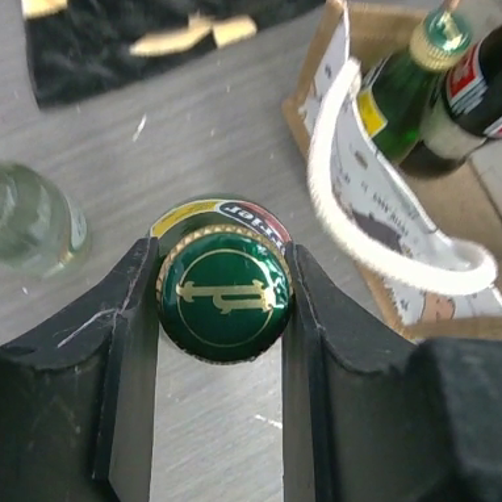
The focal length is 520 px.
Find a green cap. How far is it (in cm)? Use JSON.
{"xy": [224, 296], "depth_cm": 9.9}
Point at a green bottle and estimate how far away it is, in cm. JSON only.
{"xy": [17, 221], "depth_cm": 28.3}
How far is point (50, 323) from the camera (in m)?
0.087
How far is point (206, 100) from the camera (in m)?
0.447
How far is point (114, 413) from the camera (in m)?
0.077
